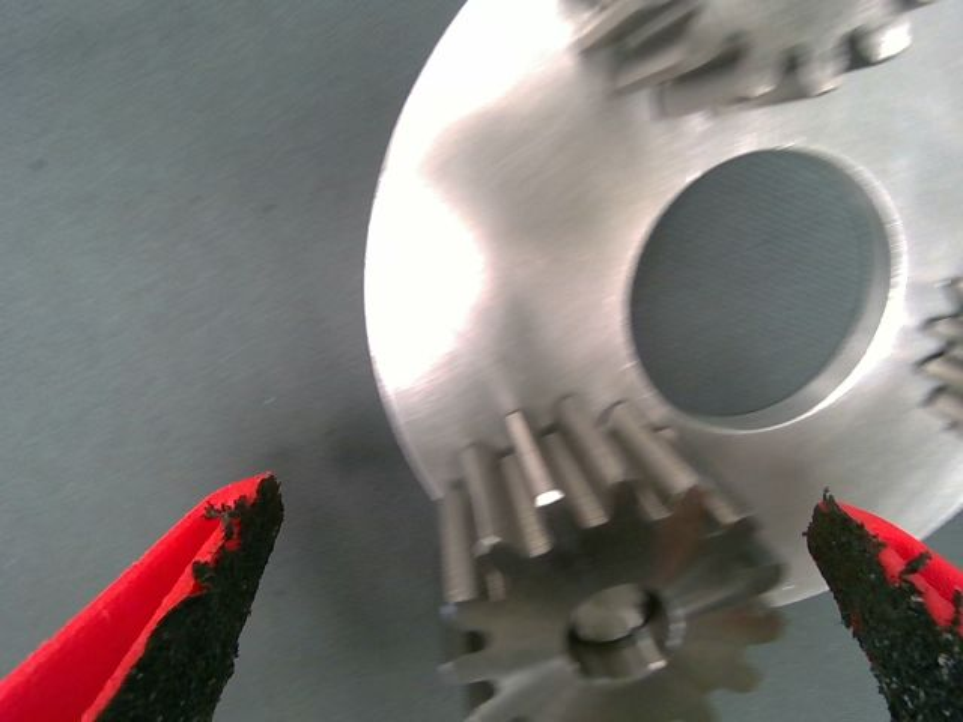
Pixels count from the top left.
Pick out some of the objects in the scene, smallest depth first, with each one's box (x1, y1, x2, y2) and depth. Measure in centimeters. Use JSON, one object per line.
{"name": "metal gear", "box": [579, 0, 931, 114], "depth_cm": 6.8}
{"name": "metal gear", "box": [439, 397, 779, 722], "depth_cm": 8.0}
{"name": "round metal plate", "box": [366, 0, 963, 603], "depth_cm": 9.4}

